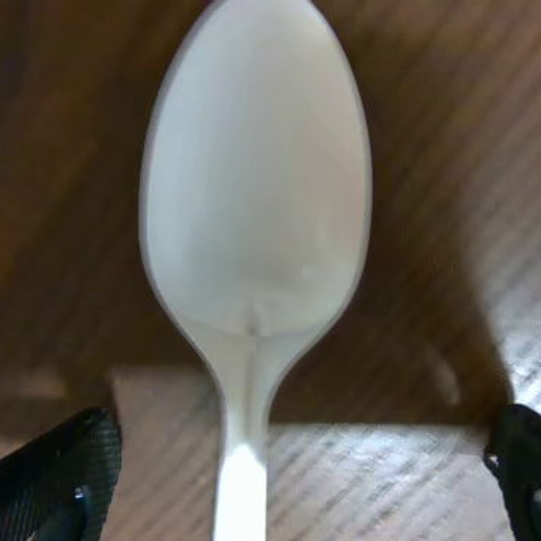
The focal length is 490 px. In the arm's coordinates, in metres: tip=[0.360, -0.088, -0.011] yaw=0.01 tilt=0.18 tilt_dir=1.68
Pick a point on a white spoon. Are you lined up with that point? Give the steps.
White spoon: pixel (257, 194)
Spot straight below the gripper: (297, 438)
Error right in the picture ~ -0.007 m
Error up in the picture ~ 0.048 m
Picture right, in the arm's axes = (cos(yaw), sin(yaw)) = (cos(0.01), sin(0.01)) = (1.000, 0.010)
Picture up, in the arm's axes = (-sin(yaw), cos(yaw)) = (-0.010, 1.000)
Move = error right * picture right + error up * picture up = -0.007 * (1.000, 0.010) + 0.048 * (-0.010, 1.000) = (-0.007, 0.048) m
Goal = tip + move = (0.360, -0.088) + (-0.007, 0.048) = (0.353, -0.040) m
Length of the move = sqrt((-0.007)**2 + 0.048**2) = 0.049 m
Lined up (within 0.02 m)? 0.049 >= 0.02, so no
